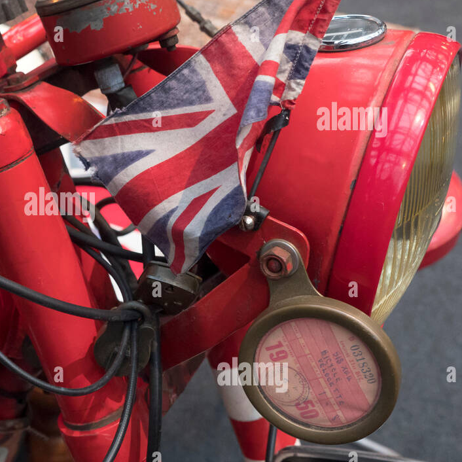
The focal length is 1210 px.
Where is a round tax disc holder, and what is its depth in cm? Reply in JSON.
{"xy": [317, 358], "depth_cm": 71.2}
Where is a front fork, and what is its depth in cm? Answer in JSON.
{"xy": [47, 271], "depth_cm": 76.3}
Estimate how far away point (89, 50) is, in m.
0.736
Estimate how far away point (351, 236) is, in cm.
69.7
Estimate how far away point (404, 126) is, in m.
0.687
